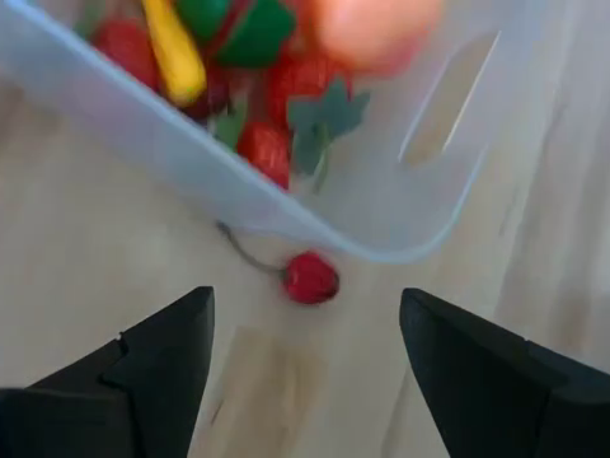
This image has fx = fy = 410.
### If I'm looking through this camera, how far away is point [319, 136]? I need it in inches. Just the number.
6.0

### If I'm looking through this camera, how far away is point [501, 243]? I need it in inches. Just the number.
9.1

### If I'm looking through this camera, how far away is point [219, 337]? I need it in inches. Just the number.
6.1

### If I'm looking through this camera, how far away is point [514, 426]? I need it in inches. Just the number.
2.6

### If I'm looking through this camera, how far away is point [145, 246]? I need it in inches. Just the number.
5.7

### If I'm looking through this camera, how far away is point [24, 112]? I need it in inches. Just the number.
5.0

